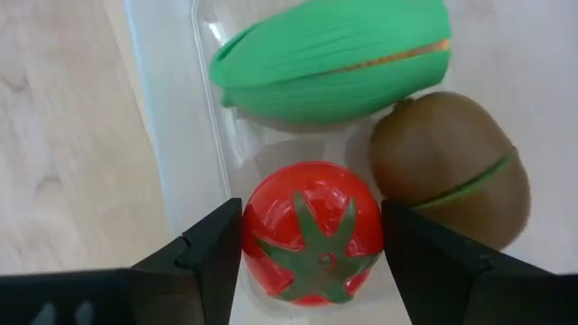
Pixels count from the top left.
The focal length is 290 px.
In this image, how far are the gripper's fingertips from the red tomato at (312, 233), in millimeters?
~16 millimeters
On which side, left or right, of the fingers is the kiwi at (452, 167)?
right
